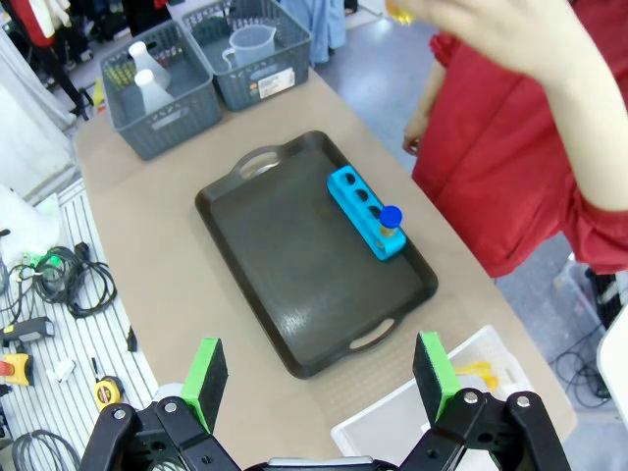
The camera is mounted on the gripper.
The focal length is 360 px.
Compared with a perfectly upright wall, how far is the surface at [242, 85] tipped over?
5 deg

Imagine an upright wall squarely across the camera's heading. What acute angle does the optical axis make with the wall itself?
22 deg

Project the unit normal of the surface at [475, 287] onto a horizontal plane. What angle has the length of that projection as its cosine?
90 deg

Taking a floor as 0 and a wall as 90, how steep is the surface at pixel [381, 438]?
2 deg

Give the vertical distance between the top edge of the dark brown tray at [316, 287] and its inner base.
0.02 m

